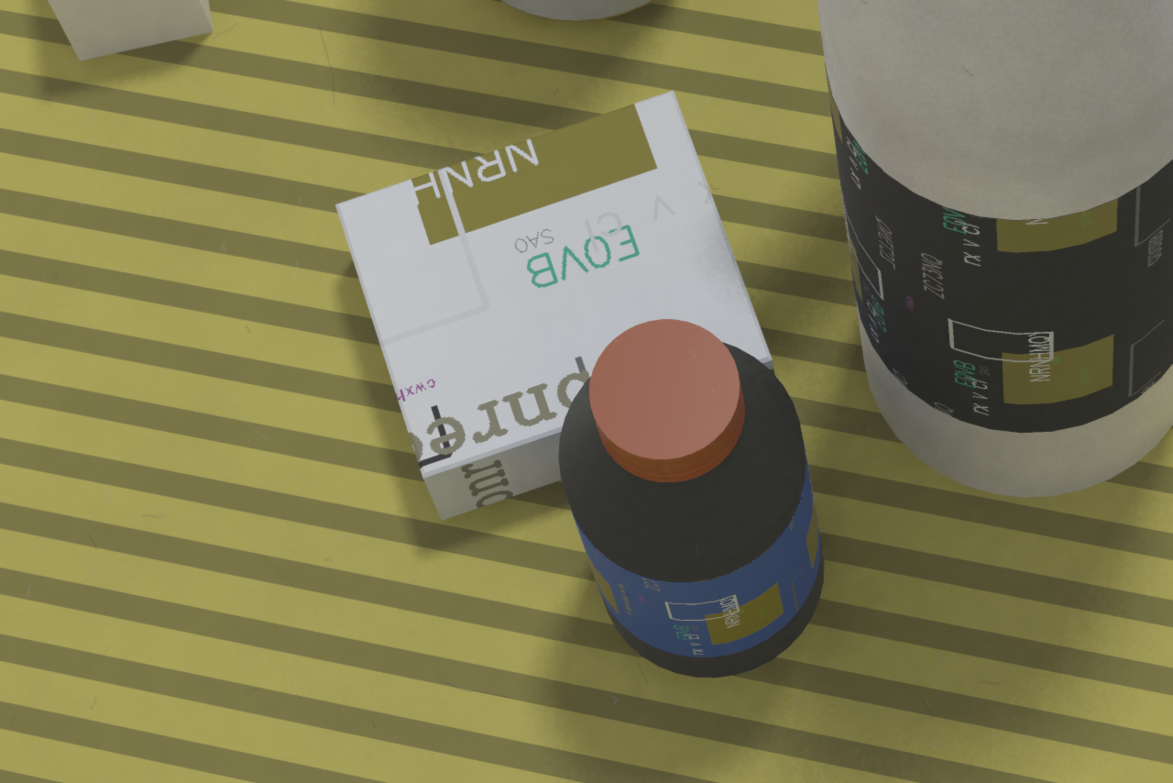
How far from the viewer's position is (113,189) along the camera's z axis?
2.981ft

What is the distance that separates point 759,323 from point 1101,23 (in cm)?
22.2

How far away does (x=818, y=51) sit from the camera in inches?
35.45

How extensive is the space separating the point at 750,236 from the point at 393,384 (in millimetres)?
95

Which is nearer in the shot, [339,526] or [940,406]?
[940,406]

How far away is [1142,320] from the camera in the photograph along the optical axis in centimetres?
77.7

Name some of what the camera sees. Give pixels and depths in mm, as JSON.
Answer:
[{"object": "bottle", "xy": [693, 500], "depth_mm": 765}]

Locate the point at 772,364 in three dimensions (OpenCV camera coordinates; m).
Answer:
(0.041, -0.006, 0.844)

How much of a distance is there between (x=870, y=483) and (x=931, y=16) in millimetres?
208

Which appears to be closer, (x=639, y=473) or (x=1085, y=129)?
(x=1085, y=129)

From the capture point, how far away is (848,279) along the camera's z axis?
87.8 centimetres

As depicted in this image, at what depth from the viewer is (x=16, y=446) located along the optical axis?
2.908ft

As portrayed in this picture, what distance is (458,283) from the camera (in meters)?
0.857

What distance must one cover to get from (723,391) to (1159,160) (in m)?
0.100

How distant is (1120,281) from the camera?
75.1cm

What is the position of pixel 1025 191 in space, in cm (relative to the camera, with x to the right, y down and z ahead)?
(8.1, -3.7, 70.3)

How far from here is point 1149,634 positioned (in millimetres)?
838

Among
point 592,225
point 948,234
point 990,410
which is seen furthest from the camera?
point 592,225
